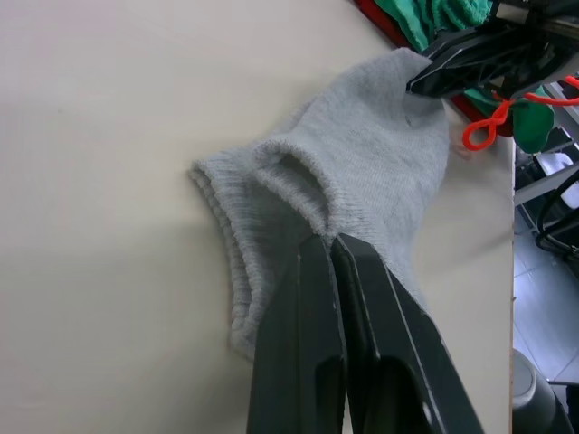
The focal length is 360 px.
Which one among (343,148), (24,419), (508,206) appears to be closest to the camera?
(24,419)

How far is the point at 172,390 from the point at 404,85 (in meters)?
0.178

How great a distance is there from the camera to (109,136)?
107 mm

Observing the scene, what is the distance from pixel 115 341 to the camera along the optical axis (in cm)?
8.4

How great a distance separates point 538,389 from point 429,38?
351mm

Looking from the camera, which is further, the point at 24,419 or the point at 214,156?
the point at 214,156

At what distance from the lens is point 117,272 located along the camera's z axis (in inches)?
3.59

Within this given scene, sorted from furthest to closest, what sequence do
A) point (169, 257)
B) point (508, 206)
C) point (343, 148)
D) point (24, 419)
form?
point (508, 206)
point (343, 148)
point (169, 257)
point (24, 419)

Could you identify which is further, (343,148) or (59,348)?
(343,148)

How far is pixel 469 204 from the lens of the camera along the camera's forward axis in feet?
0.710

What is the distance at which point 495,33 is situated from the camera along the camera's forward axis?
0.201 metres

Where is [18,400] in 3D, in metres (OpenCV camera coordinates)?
(-0.054, 0.037, 0.070)

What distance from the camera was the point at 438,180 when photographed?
174mm

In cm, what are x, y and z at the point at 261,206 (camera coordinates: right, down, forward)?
(-0.8, -0.3, 11.3)

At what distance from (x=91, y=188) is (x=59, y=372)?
47 mm

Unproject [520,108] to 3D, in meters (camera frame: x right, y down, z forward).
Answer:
(0.205, -0.096, 0.309)

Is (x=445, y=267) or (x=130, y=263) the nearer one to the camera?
(x=130, y=263)

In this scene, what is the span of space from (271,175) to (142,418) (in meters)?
0.073

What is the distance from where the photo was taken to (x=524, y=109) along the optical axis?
0.308 metres

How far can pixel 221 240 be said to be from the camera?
0.110 meters

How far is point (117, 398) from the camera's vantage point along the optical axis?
79mm

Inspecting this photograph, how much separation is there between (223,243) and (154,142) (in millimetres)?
41

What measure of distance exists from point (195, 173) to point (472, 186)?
0.611ft
